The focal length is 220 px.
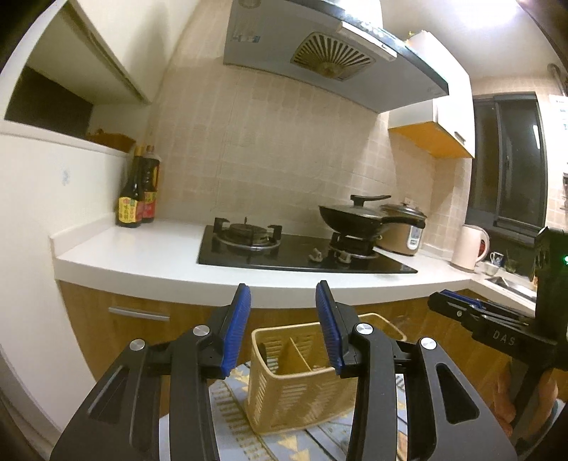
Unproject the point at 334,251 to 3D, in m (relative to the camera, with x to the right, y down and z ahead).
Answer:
(0.176, 0.058, 0.757)

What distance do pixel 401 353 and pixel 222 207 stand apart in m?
0.931

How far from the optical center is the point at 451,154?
1065mm

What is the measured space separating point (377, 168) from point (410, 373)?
48.78 inches

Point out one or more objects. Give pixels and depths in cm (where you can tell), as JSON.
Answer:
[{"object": "rice cooker", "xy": [405, 231], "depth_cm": 96.2}, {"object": "tan plastic utensil basket", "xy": [298, 387], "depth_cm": 17.2}, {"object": "white counter", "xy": [149, 255], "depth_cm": 42.7}, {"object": "white wall", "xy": [28, 248]}, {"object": "patterned cloth", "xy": [234, 418], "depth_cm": 21.2}, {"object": "black gas hob", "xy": [302, 252]}]

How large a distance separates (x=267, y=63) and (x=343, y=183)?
0.715 m

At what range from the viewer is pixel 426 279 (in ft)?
2.067

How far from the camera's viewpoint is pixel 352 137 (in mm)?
1032

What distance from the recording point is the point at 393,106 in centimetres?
91.3

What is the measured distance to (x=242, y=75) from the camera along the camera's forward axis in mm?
798

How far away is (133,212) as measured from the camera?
585 millimetres

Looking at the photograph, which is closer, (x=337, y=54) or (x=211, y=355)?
(x=211, y=355)

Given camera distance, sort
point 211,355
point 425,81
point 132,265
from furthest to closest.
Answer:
point 425,81 → point 132,265 → point 211,355

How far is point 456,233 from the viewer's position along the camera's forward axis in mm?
1210

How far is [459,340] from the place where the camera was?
2.337ft

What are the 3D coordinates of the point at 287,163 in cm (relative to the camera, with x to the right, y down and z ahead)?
(1.3, -33.0, 96.7)

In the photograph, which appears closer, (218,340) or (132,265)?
(218,340)

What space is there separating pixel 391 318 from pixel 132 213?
0.897 meters
